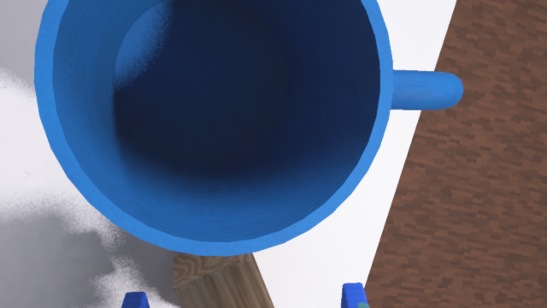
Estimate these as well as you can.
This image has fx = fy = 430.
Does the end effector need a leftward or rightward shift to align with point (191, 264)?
left
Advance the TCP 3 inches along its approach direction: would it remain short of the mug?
no
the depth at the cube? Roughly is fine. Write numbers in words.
six inches
